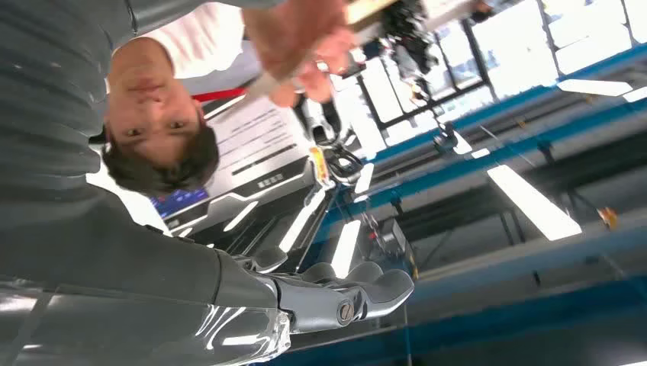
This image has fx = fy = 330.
(1) Along the viewing direction, how far away is pixel (336, 136)? Measure in metres. Format: JSON
Solution: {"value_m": 1.74}
(2) Along the viewing direction, how far away is pixel (401, 261)? Measure in metres. Format: JSON
Solution: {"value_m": 1.92}
(3) Along the viewing direction, how far away is pixel (426, 287)? Measure in metres. Format: JSON
Solution: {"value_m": 1.97}
